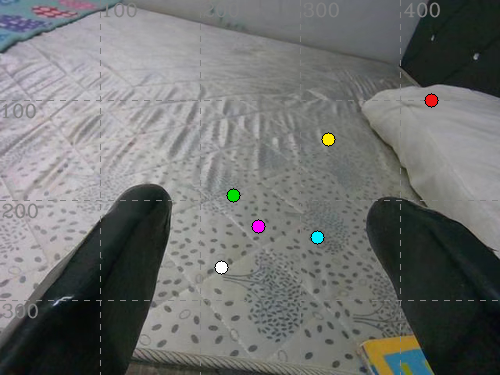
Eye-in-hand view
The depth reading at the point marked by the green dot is 0.46 m.
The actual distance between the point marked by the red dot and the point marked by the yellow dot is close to 0.21 m.
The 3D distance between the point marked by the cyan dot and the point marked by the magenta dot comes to 0.08 m.
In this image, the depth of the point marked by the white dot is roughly 0.36 m.
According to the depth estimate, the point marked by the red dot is 0.63 m from the camera.
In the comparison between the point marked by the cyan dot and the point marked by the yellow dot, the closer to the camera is the point marked by the cyan dot.
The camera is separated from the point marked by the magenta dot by 0.42 m.
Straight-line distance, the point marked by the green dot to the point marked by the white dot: 0.13 m.
